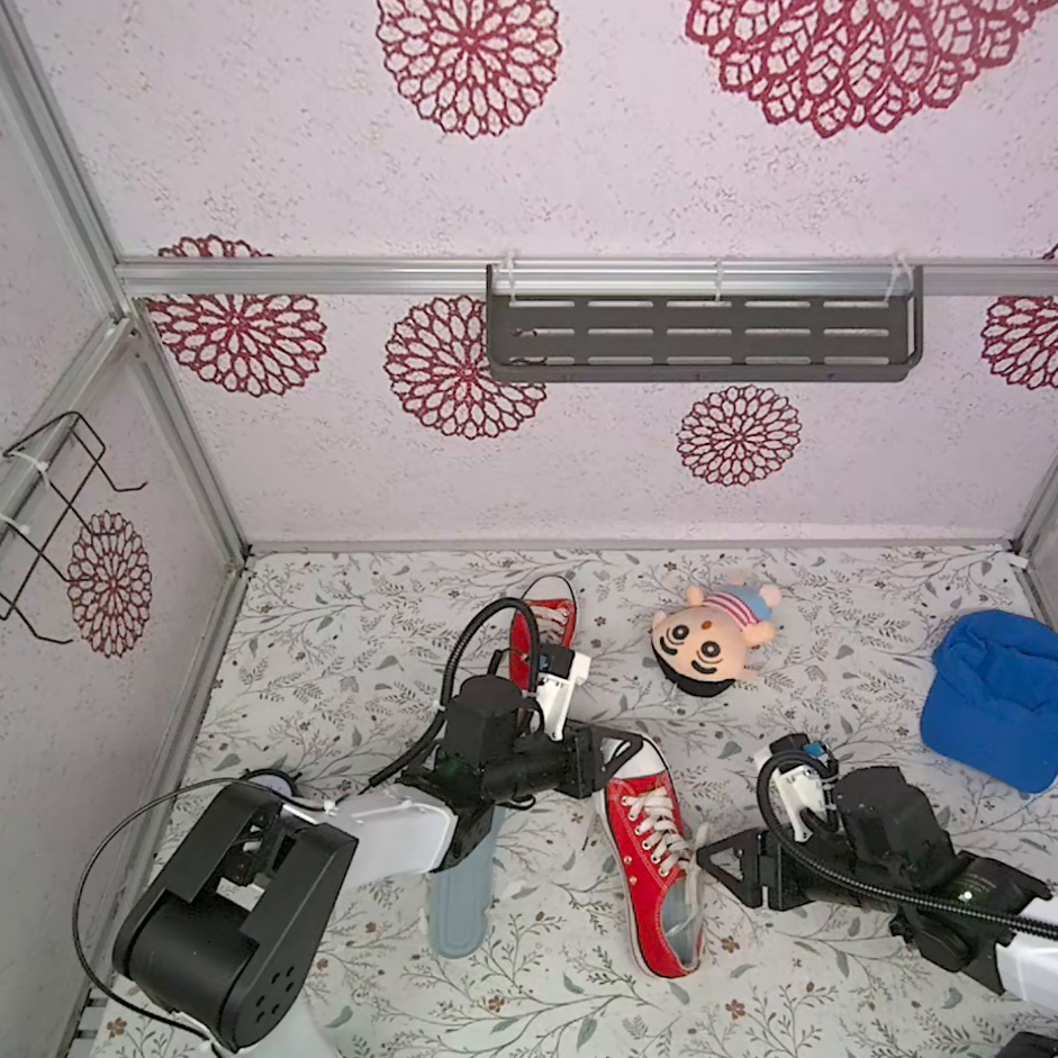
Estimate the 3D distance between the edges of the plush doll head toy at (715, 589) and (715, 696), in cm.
14.7
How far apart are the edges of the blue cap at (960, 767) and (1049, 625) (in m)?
0.236
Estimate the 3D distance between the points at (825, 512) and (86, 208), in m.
0.990
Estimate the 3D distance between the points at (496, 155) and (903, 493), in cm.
71.9
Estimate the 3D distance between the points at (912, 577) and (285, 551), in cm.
92.4
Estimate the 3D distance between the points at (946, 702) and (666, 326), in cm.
57.6
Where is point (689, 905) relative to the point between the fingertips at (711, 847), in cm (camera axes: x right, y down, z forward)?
-1.9, 5.9, 1.0
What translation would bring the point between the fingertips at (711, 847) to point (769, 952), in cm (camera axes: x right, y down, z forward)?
7.0, 12.8, 6.8
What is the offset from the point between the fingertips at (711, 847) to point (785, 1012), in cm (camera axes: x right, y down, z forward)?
7.8, 17.2, 3.0
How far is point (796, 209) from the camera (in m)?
0.908
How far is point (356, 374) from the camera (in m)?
1.057
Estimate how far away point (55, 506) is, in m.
0.820
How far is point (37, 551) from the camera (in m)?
0.781
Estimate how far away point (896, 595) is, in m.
1.186
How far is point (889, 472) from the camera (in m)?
1.194
